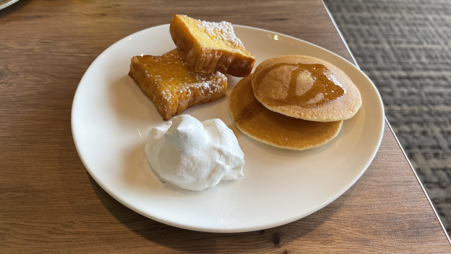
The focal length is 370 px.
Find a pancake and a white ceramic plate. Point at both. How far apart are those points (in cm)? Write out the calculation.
Pancake: pixel (276, 122), depth ≈ 31.2 cm
White ceramic plate: pixel (265, 164), depth ≈ 28.6 cm
Offset across the image ≈ 3.5 cm
Depth offset = 31.2 - 28.6 = 2.6 cm
Total distance = √(offset across the image² + depth offset²) = √(3.5² + 2.6²) = 4.4 cm
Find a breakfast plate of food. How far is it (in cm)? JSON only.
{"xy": [224, 126], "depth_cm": 28.2}
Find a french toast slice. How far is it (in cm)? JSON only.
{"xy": [175, 83], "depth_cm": 32.2}
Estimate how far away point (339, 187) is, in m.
0.268
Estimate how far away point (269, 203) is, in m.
0.257
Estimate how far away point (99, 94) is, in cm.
30.7
